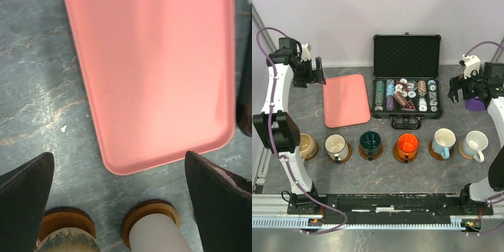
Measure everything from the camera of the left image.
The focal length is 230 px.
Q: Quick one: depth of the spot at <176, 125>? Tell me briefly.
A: It's about 359 millimeters away.
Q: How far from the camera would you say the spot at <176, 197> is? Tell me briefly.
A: The camera is 407 millimeters from the spot at <176, 197>.
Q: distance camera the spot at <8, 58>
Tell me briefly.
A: It's roughly 277 millimeters from the lens.
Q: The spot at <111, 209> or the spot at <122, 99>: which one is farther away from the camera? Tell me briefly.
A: The spot at <111, 209> is more distant.
